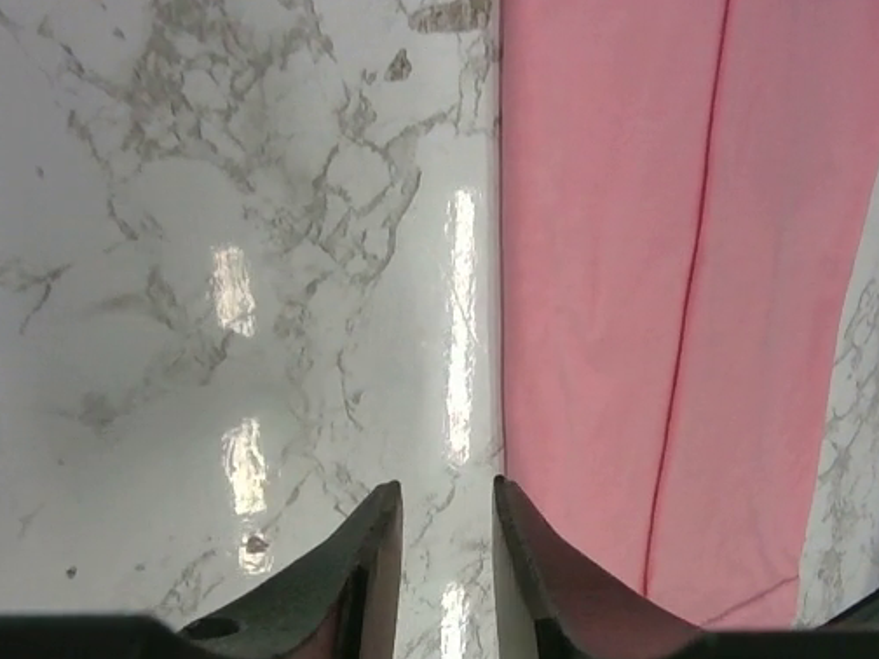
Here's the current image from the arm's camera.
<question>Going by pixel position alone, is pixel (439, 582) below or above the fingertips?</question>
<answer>In the image, pixel (439, 582) is below the fingertips.</answer>
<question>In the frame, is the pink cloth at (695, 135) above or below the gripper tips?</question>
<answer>In the frame, the pink cloth at (695, 135) is above the gripper tips.</answer>
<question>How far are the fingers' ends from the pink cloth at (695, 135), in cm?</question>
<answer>From the fingertips, the distance to the pink cloth at (695, 135) comes to 16.6 cm.</answer>
